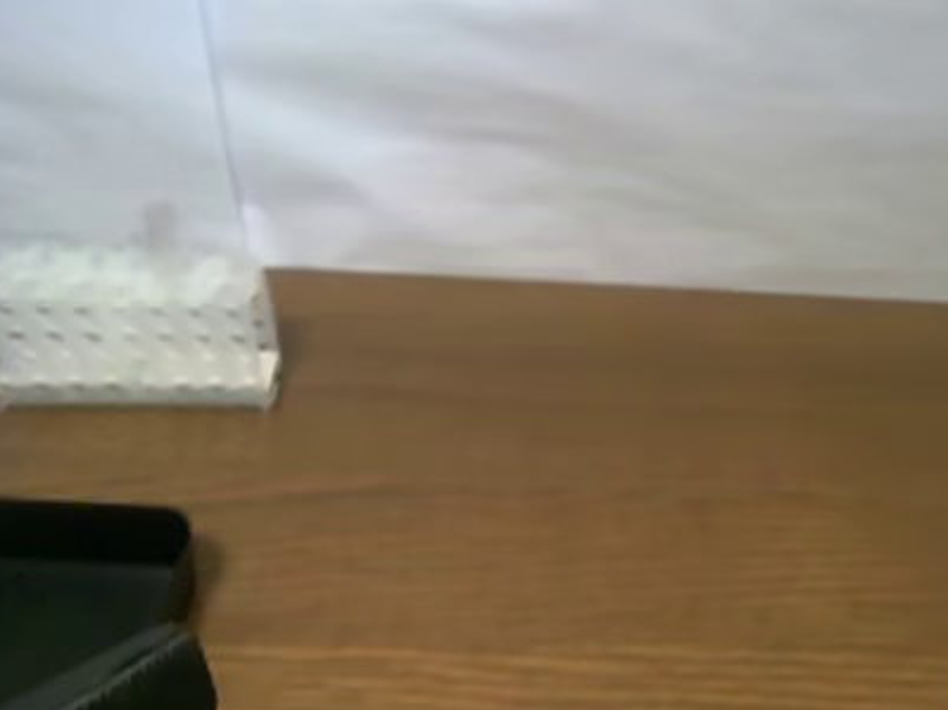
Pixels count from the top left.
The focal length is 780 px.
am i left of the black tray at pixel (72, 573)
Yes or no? no
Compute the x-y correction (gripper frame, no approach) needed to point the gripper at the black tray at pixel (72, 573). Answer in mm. Move the gripper 283 mm left and 192 mm down.
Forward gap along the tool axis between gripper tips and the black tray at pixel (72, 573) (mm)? Looks like 256 mm.
